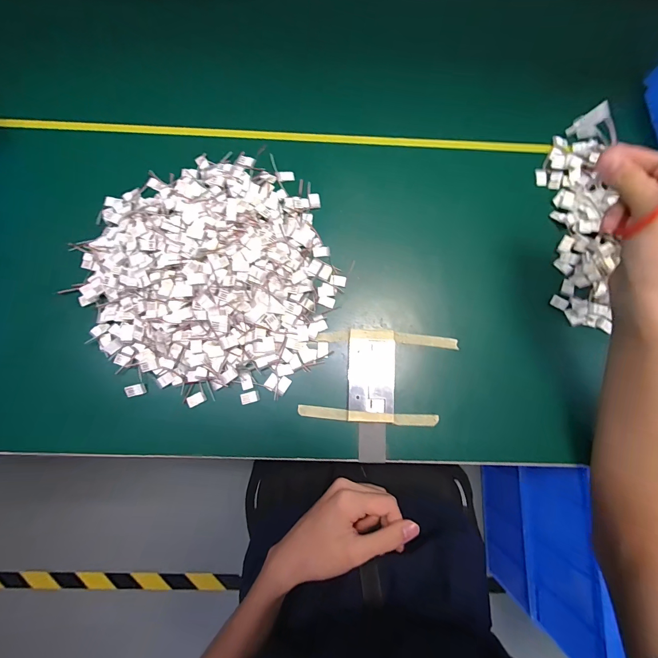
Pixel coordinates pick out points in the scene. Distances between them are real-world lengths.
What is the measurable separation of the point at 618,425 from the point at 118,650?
1.340 m

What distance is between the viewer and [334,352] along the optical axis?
0.373 meters

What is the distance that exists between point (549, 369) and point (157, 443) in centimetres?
45.3

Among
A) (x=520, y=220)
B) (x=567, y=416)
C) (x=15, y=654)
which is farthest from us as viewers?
(x=15, y=654)

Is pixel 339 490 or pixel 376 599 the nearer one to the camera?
pixel 339 490

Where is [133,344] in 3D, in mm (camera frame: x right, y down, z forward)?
(-214, 17, 362)

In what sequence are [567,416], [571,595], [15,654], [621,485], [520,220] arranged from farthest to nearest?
1. [15,654]
2. [571,595]
3. [520,220]
4. [567,416]
5. [621,485]

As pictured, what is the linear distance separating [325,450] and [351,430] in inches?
1.38

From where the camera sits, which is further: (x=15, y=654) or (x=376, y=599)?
(x=15, y=654)

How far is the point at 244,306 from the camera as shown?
0.361 meters

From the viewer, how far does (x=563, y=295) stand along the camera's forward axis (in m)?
0.393

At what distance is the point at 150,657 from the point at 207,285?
116.3cm

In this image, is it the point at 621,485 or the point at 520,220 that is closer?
the point at 621,485

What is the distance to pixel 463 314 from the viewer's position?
1.385 ft

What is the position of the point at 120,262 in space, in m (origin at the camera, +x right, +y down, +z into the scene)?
(-0.230, -0.073, 0.364)

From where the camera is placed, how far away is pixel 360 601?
40.0cm

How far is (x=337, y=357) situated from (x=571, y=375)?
10.63 inches

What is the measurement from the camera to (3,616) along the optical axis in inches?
37.58

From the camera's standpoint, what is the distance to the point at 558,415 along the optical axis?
14.82 inches

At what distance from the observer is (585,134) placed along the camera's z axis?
1.405 feet

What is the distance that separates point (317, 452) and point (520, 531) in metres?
0.809

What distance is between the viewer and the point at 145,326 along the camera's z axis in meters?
0.356

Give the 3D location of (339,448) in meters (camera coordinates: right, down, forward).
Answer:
(0.011, 0.129, 0.356)
